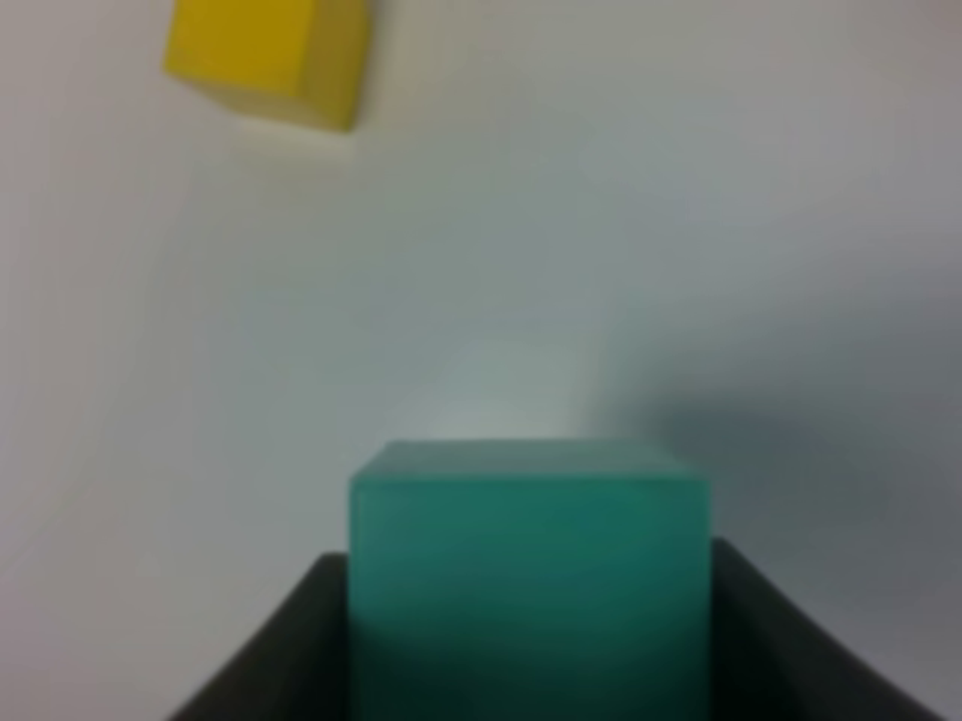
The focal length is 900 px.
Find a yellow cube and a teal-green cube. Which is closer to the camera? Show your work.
Yellow cube: at (275, 59), depth ≈ 24.3 cm
Teal-green cube: at (529, 585), depth ≈ 11.9 cm
Comparison: 11.9 < 24.3
Answer: teal-green cube
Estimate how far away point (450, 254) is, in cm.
26.7
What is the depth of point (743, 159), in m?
0.24
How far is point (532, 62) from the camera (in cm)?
26.0
